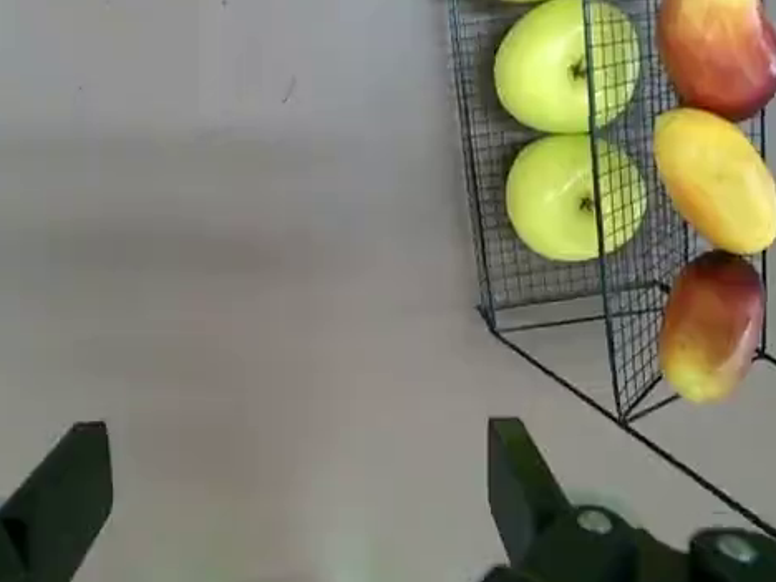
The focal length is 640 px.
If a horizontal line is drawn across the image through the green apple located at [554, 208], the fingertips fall below it.
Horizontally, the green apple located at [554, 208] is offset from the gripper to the right.
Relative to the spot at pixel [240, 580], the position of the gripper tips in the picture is higher.
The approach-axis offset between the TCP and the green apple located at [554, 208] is 36.5 centimeters.
